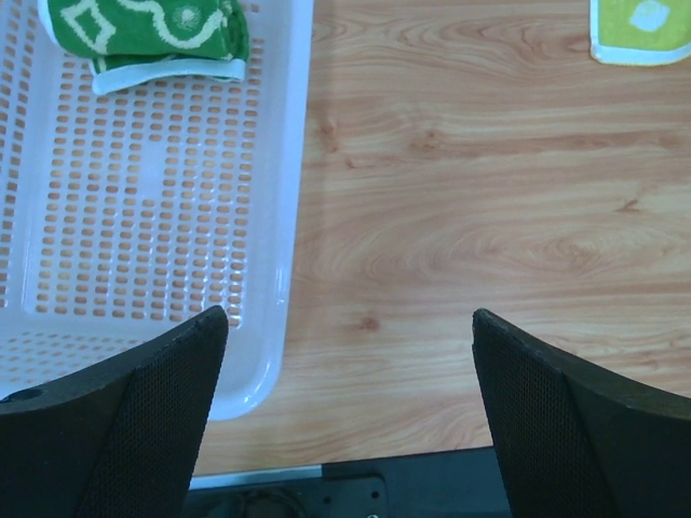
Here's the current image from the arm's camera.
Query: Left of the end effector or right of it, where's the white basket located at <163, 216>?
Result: left
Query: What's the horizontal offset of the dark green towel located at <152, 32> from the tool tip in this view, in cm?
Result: left by 14.7 centimeters
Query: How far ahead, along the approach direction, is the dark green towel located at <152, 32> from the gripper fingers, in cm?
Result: around 24.4 centimeters
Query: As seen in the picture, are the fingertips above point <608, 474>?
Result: yep
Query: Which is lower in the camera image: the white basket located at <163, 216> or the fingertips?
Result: the fingertips
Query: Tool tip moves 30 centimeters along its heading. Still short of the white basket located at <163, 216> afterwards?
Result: nope
